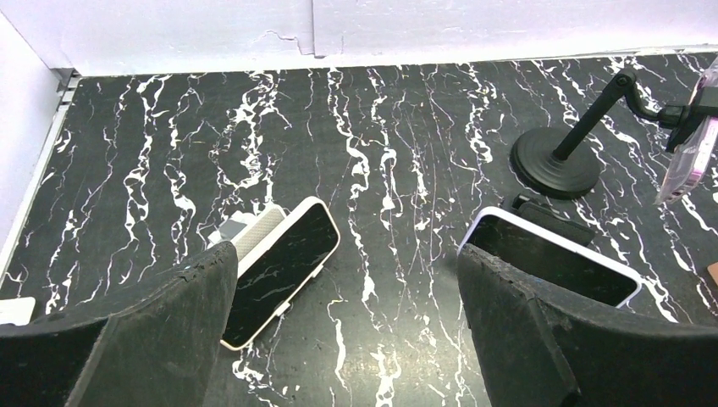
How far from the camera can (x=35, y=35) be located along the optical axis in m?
0.505

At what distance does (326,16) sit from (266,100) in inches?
5.90

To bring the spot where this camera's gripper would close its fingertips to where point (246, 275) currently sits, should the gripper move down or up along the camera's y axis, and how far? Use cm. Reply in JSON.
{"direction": "down", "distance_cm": 4.0}

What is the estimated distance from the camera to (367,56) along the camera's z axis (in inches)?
22.88

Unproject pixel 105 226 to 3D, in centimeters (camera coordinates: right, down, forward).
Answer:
(-28.4, 2.3, 41.7)

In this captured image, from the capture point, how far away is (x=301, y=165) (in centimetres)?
47.4

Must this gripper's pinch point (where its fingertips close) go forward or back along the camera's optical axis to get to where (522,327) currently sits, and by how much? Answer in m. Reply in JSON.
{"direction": "back", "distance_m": 0.056}

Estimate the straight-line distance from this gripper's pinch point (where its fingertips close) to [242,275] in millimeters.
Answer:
183

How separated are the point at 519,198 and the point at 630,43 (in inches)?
16.39

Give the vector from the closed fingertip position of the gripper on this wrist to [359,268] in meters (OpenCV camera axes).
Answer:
(0.010, 0.050, 0.255)

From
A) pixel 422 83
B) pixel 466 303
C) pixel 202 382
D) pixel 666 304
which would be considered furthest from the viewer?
pixel 422 83

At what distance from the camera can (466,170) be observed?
481 millimetres

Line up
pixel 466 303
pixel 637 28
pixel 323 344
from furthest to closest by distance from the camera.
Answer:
1. pixel 637 28
2. pixel 323 344
3. pixel 466 303

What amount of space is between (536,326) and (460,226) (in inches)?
14.22

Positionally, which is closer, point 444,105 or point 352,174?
point 352,174

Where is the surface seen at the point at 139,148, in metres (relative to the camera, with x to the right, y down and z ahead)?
(-0.280, -0.076, 0.477)

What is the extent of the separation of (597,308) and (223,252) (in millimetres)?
114

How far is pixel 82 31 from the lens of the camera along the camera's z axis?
0.508m

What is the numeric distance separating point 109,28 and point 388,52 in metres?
0.405

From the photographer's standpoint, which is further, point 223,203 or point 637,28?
point 637,28

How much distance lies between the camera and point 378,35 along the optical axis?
560mm

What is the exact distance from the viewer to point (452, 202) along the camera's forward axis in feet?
1.489

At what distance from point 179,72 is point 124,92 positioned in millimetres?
83

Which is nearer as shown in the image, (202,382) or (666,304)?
(202,382)

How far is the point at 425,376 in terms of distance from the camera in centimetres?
35.2

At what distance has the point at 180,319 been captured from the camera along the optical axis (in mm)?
99

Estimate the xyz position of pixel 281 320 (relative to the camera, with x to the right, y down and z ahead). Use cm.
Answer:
(-7.2, 11.6, 37.3)
